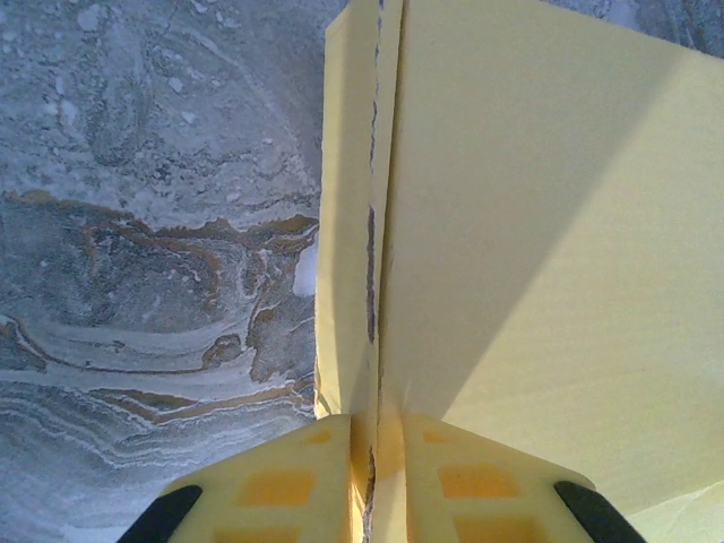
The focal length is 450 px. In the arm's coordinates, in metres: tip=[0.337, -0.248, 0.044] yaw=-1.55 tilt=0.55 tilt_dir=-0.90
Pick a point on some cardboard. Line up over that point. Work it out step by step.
Cardboard: pixel (546, 282)
Spot straight below the gripper: (373, 439)
Gap right in the image ≈ 0.056 m
Gap up in the image ≈ 0.029 m
Image right, in the arm's axes = (cos(yaw), sin(yaw)) = (cos(-1.55), sin(-1.55)) = (0.021, -1.000)
Image up, in the arm's axes = (-sin(yaw), cos(yaw)) = (1.000, 0.021)
Move = gap right · image right + gap up · image up = 0.056 · (0.021, -1.000) + 0.029 · (1.000, 0.021) = (0.030, -0.055) m
New position = tip + move = (0.337, -0.248) + (0.030, -0.055) = (0.367, -0.303) m
Length of the move = √(0.030² + (-0.055)²) = 0.063 m
Lined up already (within 0.02 m)? 0.063 ≥ 0.02, so no
